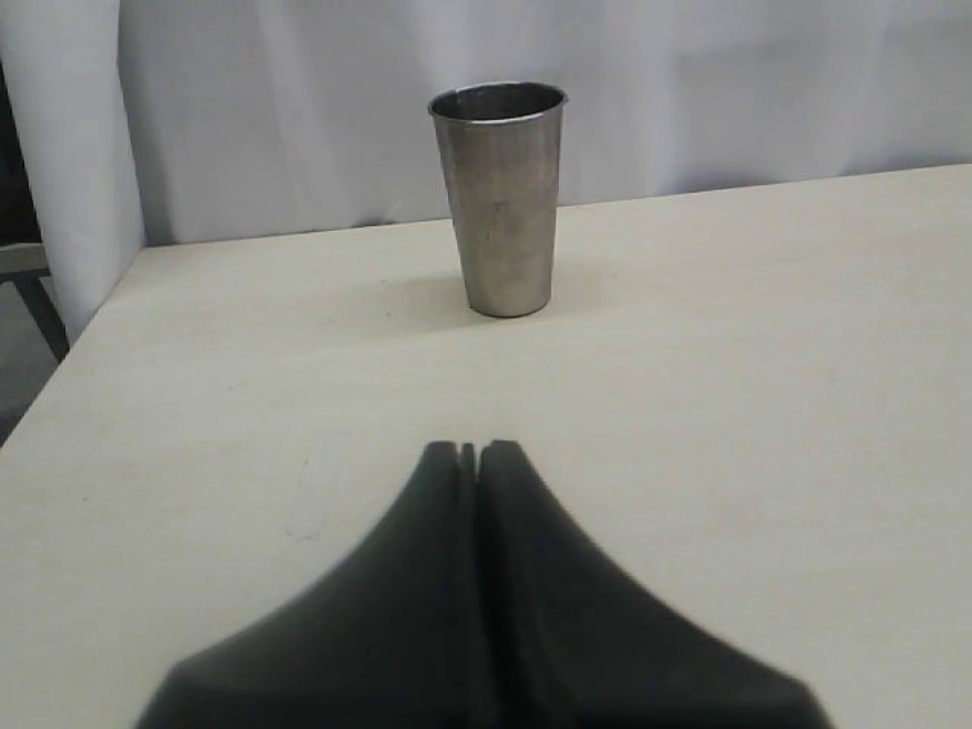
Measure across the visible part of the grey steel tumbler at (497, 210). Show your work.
Real span ~ 15.9 cm
Opposite edges: (497, 82), (497, 316)
Apparent span = 316 - 82 = 234 px
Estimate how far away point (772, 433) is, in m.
0.395
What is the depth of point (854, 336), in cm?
46.6
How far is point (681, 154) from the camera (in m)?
0.665
